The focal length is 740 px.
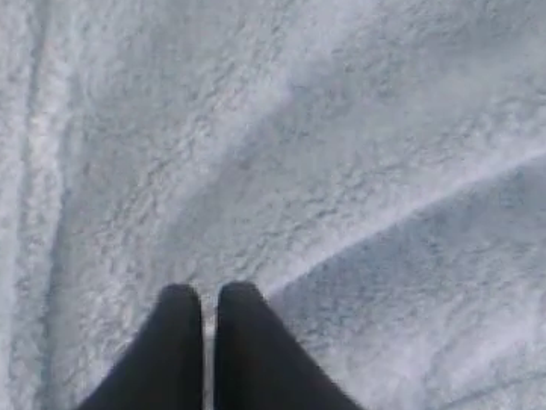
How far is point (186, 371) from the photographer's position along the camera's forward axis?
8.8 cm

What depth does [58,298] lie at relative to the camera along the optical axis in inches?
5.62

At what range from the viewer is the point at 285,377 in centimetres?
8.7

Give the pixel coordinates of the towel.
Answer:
(331, 73)

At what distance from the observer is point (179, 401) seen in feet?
0.265

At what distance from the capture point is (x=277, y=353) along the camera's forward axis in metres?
0.093

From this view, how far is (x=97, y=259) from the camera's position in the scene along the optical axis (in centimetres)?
14.3

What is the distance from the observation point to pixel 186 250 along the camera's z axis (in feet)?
0.486
